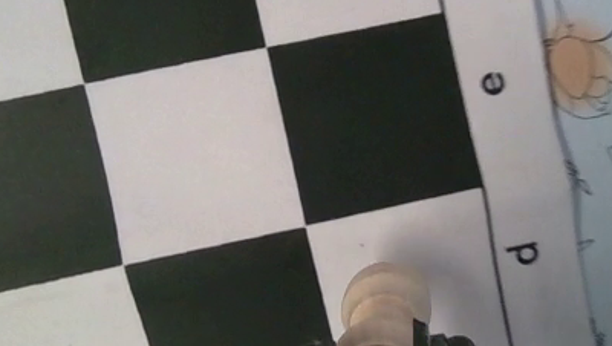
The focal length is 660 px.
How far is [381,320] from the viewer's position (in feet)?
0.341

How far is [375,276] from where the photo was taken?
0.128 metres

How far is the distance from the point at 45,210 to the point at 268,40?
57 mm

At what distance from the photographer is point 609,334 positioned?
0.141 metres

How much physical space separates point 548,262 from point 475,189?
23 mm

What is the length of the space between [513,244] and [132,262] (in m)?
0.079

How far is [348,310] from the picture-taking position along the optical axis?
127 millimetres

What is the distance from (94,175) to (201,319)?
37 mm

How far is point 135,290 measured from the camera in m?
0.140

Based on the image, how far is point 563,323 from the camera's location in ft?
0.457

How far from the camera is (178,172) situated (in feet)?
0.450

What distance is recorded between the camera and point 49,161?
0.451ft

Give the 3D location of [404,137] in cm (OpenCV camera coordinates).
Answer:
(2.1, -0.8, 13.6)

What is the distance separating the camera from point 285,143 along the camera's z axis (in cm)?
13.6

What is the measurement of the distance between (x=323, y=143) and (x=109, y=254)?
49 mm

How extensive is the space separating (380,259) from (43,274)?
0.225ft

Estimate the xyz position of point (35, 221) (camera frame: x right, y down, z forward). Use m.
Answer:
(-0.054, 0.010, 0.139)

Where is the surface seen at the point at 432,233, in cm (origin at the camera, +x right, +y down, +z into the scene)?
(2.7, 1.3, 13.8)
